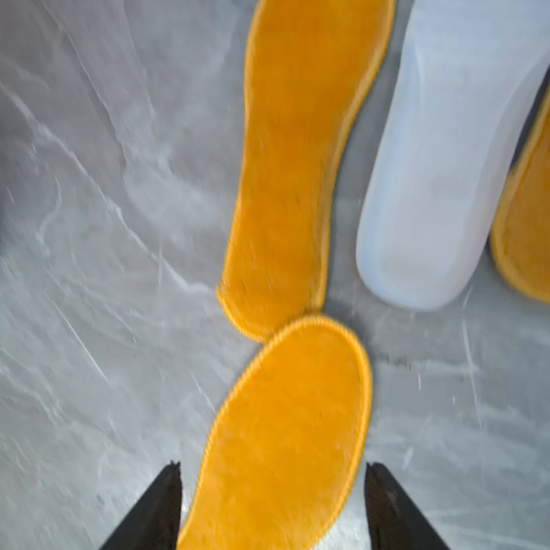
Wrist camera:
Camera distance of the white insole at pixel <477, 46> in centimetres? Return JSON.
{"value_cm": 16.7}
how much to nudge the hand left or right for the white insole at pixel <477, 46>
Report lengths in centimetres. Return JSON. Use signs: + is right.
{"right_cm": 10.1}
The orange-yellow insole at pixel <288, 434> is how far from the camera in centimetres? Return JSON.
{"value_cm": 18.4}
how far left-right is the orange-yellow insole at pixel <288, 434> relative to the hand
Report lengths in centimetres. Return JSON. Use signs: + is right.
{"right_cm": 0.7}
